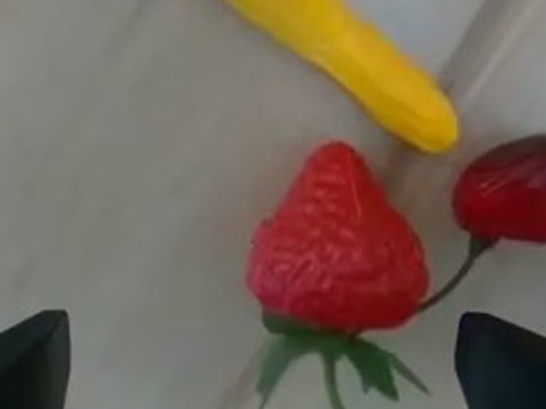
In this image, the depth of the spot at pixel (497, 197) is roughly 12.4 centimeters.
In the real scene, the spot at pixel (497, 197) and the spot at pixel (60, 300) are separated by 9.1 centimeters, point to point.
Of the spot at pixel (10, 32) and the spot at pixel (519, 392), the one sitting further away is the spot at pixel (10, 32).
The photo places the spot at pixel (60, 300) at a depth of 13.4 centimeters.
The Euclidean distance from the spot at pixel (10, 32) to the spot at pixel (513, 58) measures 9.7 centimeters.
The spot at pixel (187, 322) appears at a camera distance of 13.9 centimeters.
